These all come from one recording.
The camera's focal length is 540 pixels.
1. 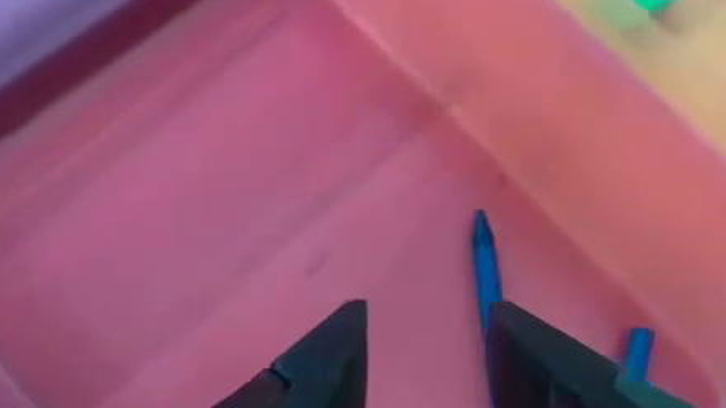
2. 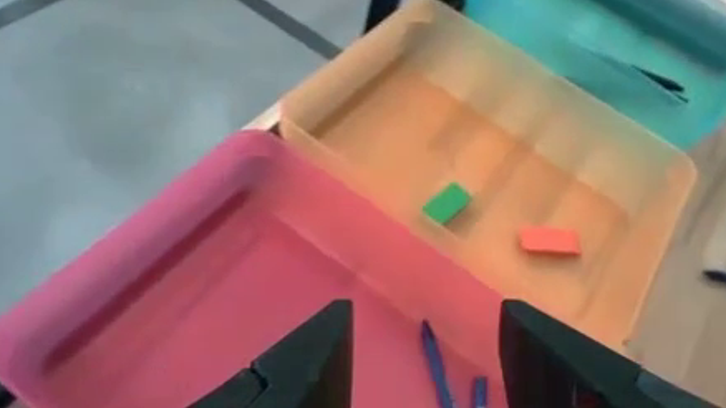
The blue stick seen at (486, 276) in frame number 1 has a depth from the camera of 178 mm.
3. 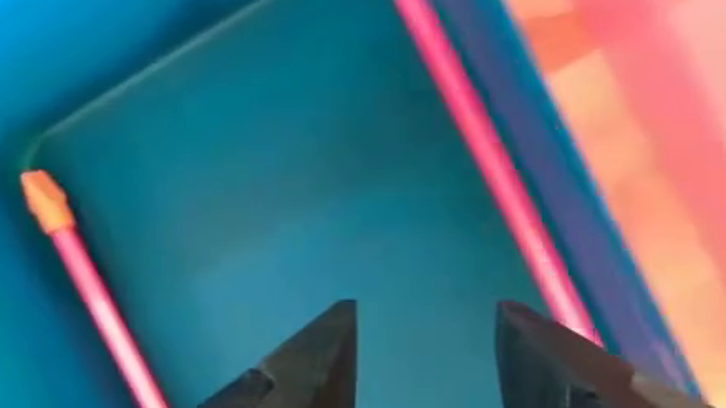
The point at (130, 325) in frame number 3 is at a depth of 215 mm.
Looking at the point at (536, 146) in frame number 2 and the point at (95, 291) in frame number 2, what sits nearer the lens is the point at (95, 291) in frame number 2.
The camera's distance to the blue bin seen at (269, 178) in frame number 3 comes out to 202 mm.
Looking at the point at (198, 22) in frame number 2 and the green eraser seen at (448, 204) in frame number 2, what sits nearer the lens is the green eraser seen at (448, 204) in frame number 2.
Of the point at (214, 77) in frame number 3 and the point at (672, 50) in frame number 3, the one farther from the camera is the point at (214, 77) in frame number 3.
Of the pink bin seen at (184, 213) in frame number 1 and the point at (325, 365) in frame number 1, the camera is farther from the pink bin seen at (184, 213) in frame number 1.
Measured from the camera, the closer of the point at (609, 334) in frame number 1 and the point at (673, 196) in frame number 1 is the point at (673, 196) in frame number 1.
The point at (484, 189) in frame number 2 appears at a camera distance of 417 mm.
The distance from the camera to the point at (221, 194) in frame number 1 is 186 mm.
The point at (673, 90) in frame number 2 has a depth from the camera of 529 mm.
